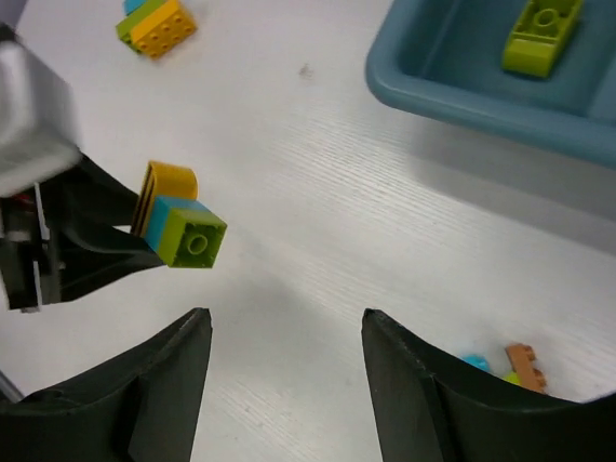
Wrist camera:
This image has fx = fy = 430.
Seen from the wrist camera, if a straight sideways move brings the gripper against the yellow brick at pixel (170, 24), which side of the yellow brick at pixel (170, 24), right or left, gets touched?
Right
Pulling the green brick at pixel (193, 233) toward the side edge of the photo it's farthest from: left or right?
Right
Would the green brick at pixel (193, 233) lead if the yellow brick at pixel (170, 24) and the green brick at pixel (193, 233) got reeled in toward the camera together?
Yes
